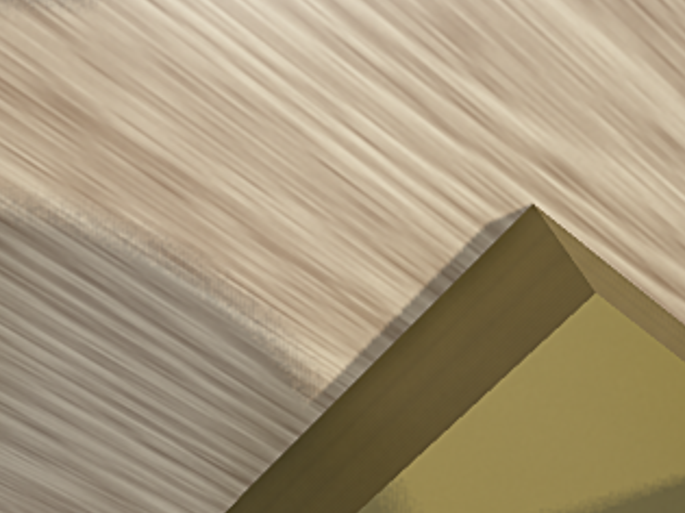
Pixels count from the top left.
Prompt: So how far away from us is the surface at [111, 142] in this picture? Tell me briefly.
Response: From where the picture was taken, the surface at [111, 142] is about 0.092 metres away.

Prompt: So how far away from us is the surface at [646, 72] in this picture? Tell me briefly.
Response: From where the picture was taken, the surface at [646, 72] is about 0.096 metres away.

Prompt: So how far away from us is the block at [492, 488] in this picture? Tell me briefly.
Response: From where the picture was taken, the block at [492, 488] is about 0.094 metres away.

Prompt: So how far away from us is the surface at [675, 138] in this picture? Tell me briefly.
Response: From where the picture was taken, the surface at [675, 138] is about 0.099 metres away.

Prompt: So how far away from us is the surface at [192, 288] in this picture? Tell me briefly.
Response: From where the picture was taken, the surface at [192, 288] is about 0.100 metres away.

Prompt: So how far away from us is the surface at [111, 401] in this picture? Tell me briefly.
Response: From where the picture was taken, the surface at [111, 401] is about 0.106 metres away.

